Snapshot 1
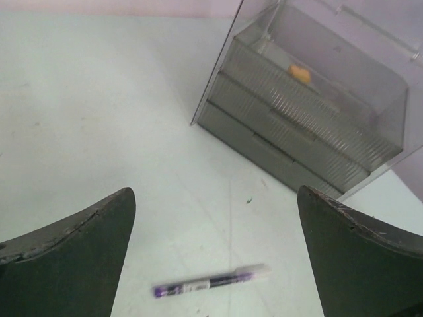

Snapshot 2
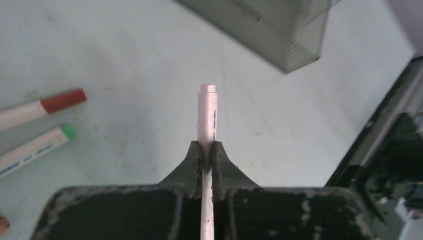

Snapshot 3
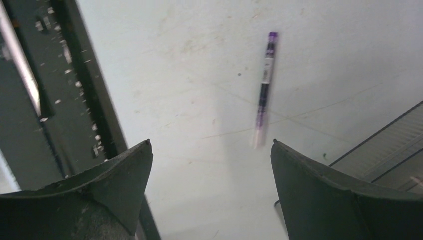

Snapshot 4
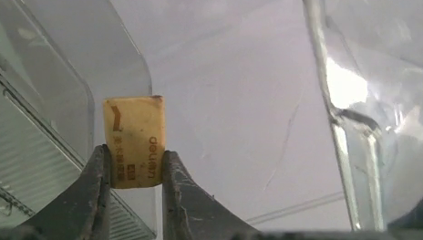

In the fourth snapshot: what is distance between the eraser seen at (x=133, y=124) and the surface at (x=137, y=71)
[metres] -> 0.234
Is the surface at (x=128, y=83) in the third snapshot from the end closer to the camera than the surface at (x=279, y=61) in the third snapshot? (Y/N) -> Y
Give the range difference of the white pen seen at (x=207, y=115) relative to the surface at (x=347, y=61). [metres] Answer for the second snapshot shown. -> -0.216
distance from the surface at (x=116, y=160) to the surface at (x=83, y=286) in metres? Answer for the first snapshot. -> 0.290
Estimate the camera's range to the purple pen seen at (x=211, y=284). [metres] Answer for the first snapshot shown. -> 0.311
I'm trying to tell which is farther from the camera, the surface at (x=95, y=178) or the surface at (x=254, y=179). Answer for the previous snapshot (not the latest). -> surface at (x=254, y=179)
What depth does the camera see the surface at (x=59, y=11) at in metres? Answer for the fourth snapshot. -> 0.305
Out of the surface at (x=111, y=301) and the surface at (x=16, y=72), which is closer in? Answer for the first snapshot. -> surface at (x=111, y=301)
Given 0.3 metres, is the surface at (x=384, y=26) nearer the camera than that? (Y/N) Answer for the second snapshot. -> N
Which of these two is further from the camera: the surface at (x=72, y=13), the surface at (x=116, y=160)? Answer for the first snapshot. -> surface at (x=72, y=13)
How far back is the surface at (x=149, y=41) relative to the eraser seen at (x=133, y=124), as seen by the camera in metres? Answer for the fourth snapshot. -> 0.223
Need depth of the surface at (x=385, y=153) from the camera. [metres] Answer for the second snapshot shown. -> 0.331
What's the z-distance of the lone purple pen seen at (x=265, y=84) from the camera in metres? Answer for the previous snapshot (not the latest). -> 0.257
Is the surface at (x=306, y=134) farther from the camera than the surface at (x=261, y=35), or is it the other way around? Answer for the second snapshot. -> surface at (x=306, y=134)
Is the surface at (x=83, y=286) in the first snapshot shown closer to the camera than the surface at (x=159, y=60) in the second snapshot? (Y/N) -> Y
